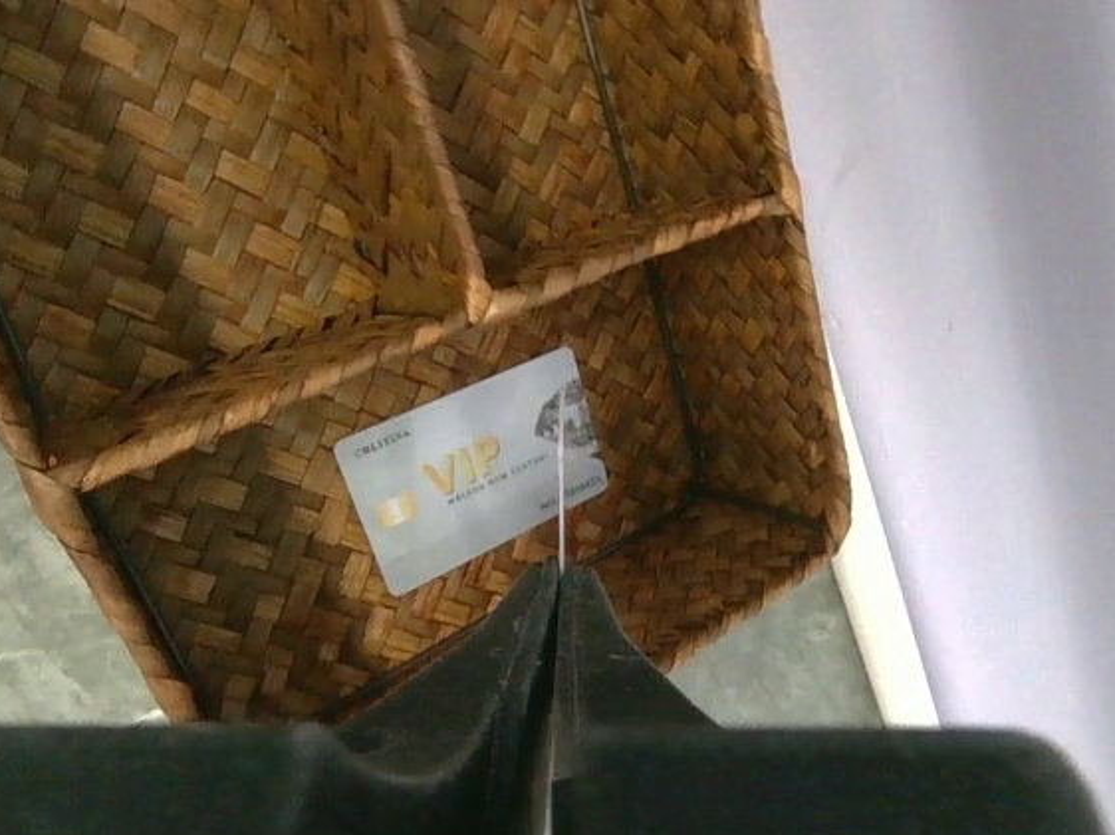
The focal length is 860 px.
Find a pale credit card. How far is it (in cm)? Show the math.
Location: (449, 471)
Edge pixels: (361, 520), (593, 425)
Span in pixels = √((593 − 361)² + (520 − 425)²) = 251 px
Actual span ≈ 8.4 cm
Depth = focal length × actual span / span in pixels = 860 × 8.4 / 251 = 28.8 cm
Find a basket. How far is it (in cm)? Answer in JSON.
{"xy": [250, 217], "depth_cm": 23.1}
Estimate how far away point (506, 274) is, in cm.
21.5
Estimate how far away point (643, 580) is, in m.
0.281
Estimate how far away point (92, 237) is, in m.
0.213
